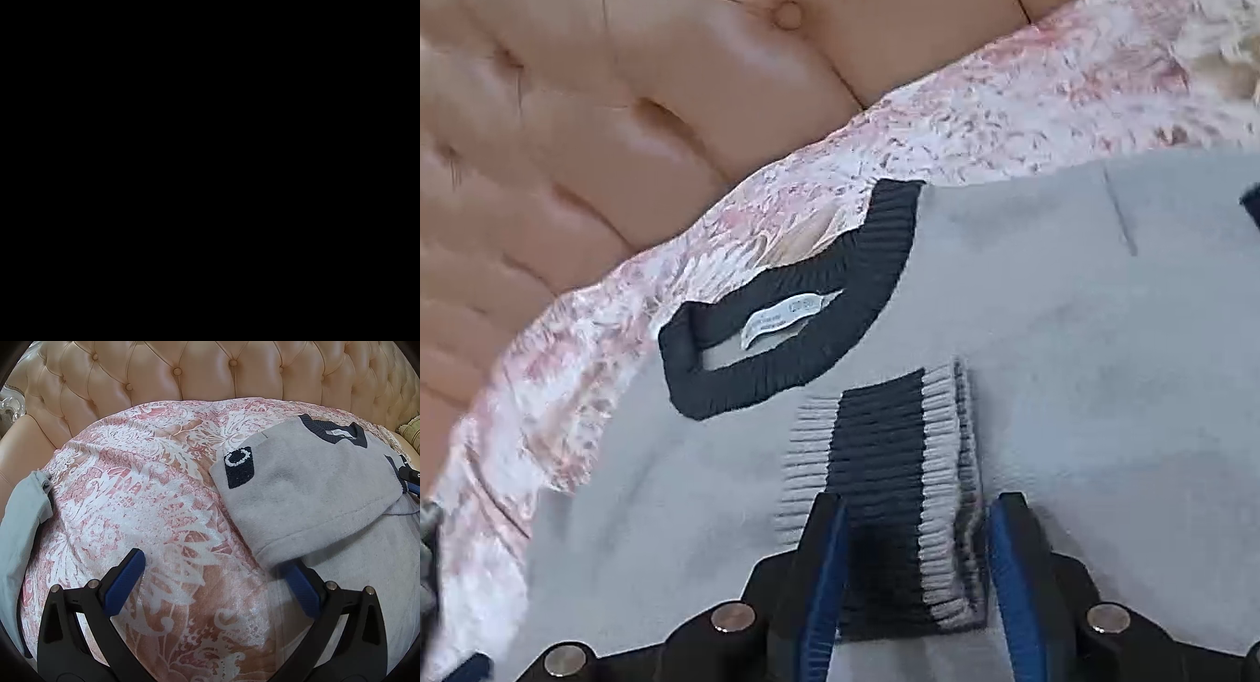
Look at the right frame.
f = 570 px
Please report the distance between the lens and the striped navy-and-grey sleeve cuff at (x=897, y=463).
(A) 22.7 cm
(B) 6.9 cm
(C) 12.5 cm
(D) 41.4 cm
C
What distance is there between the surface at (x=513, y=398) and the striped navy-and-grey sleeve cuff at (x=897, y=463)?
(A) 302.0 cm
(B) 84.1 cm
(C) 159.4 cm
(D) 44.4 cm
D
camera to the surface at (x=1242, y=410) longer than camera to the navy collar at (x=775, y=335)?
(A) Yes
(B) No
B
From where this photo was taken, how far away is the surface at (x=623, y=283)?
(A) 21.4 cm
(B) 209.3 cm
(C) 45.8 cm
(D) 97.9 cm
C
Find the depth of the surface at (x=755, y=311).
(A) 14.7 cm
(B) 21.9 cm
B
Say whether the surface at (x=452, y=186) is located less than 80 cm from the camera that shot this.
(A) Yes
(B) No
A
